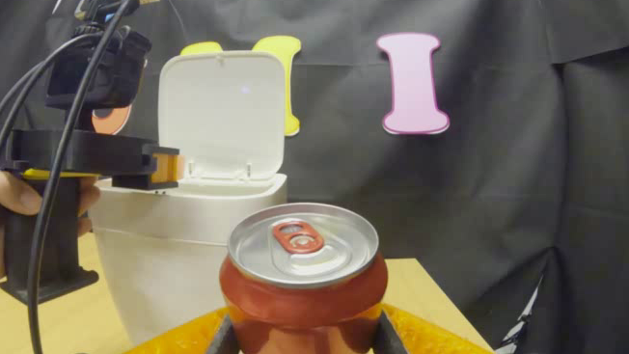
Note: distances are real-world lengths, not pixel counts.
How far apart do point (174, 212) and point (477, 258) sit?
772 millimetres

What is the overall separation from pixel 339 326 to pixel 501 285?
2.835 ft

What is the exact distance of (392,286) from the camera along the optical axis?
613mm

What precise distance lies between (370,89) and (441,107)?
0.182m

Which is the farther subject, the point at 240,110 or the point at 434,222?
the point at 434,222

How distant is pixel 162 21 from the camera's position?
77.2cm

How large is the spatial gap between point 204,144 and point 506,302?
3.025ft

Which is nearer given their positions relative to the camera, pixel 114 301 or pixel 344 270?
pixel 344 270

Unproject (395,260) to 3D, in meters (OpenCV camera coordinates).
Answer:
(0.209, 0.246, 0.756)

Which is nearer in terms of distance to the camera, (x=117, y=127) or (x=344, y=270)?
(x=344, y=270)

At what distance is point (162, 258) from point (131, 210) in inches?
2.22

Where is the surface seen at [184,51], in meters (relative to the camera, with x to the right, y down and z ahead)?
(-0.376, -0.414, 0.774)

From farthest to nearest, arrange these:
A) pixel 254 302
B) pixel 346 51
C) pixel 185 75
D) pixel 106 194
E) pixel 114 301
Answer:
pixel 346 51
pixel 185 75
pixel 114 301
pixel 106 194
pixel 254 302

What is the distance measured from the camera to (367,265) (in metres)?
0.100

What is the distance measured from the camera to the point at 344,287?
0.097 meters

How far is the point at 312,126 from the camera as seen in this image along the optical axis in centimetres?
75.8

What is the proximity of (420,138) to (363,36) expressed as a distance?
1.106ft

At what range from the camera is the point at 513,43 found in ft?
2.113

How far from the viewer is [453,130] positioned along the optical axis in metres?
0.706

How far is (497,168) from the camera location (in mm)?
700

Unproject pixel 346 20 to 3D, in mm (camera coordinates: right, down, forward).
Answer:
(88, -476, 730)

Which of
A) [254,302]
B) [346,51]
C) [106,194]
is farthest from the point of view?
[346,51]

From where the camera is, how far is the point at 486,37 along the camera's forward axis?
659 mm
